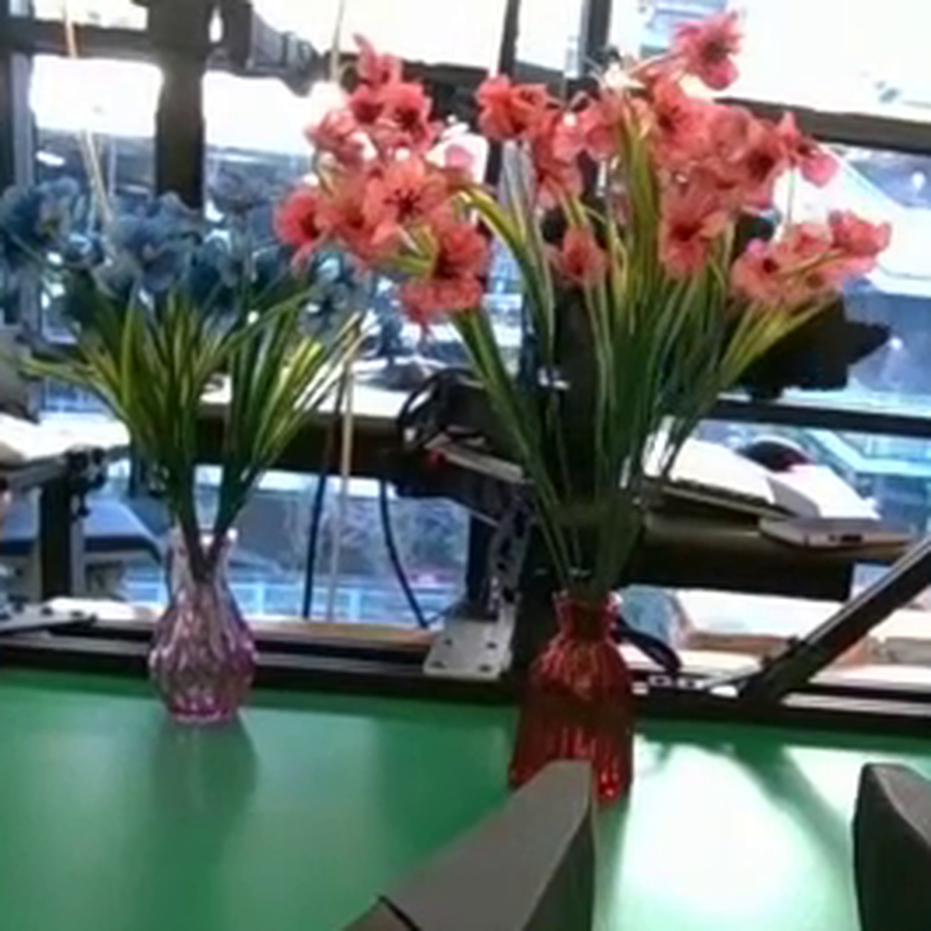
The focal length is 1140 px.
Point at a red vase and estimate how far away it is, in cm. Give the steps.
Position in the image: (575, 708)
Opposite edges: (523, 698), (631, 698)
Span in the image = 631 - 523 = 108 px
Actual span ≈ 5.8 cm
Depth = focal length × actual span / span in the image = 1140 × 5.8 / 108 = 61.2 cm
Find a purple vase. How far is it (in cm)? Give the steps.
Position in the image: (204, 638)
Opposite edges: (155, 628), (246, 628)
Span in the image = 246 - 155 = 91 px
Actual span ≈ 5.1 cm
Depth = focal length × actual span / span in the image = 1140 × 5.1 / 91 = 63.9 cm
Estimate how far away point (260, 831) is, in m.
0.55
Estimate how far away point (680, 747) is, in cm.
70.9
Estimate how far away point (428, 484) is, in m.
0.71
